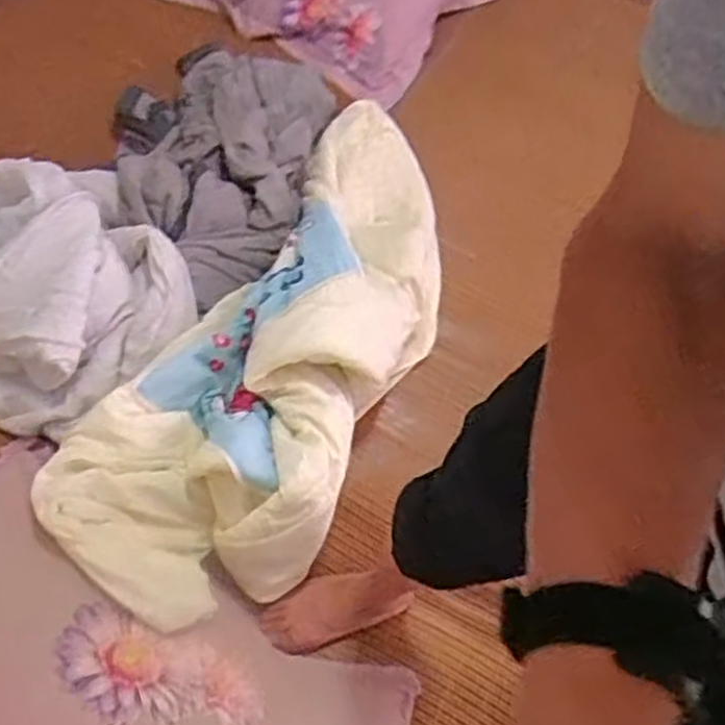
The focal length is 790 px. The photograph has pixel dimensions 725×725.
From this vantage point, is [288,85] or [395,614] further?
[288,85]

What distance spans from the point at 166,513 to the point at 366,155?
30.10 inches

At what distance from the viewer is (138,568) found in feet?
3.311

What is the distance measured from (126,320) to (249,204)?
0.297 m

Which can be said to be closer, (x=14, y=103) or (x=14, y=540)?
(x=14, y=540)

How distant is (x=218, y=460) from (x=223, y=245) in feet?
1.187

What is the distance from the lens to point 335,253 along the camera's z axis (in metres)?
1.235

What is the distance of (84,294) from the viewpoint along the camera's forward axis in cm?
112.3

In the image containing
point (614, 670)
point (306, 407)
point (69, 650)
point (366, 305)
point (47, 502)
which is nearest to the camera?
point (614, 670)

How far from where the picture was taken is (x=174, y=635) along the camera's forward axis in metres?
0.971

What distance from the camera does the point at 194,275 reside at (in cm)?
123.8

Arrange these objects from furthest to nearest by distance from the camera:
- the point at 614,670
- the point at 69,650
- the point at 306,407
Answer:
the point at 306,407 → the point at 69,650 → the point at 614,670

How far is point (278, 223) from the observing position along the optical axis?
1344 mm

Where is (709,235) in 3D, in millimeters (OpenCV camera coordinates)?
(125, -45, 311)

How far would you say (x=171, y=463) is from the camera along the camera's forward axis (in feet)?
3.730

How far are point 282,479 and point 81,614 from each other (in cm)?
31.2

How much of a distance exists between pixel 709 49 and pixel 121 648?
90.1 cm

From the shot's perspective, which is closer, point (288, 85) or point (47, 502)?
point (47, 502)

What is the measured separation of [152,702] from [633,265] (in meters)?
0.815

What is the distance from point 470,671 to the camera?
46.35 inches

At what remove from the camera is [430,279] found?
4.644 feet

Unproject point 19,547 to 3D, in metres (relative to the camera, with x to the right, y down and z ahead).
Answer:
(-0.467, 0.252, 1.023)

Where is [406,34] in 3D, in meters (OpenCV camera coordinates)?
(0.085, -0.671, 1.690)
